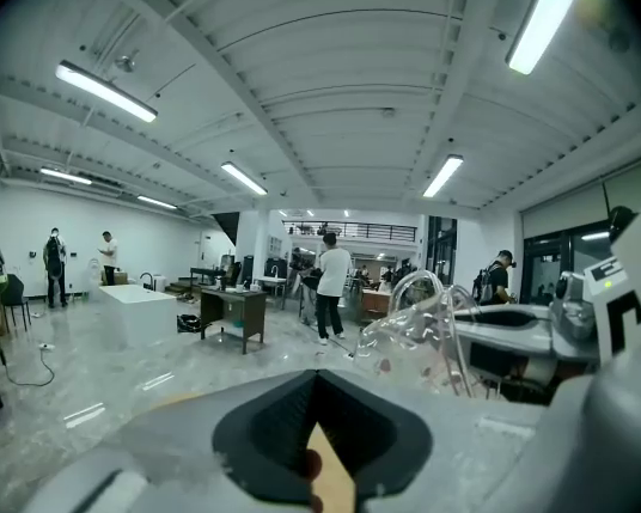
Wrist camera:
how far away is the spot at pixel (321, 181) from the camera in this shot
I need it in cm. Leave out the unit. 328.2
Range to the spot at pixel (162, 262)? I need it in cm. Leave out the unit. 417.6
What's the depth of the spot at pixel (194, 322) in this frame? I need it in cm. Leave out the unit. 223.4
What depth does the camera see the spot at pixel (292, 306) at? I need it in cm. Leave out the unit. 438.3
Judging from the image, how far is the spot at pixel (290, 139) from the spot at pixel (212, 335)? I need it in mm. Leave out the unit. 2866
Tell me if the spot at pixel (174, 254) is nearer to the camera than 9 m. yes
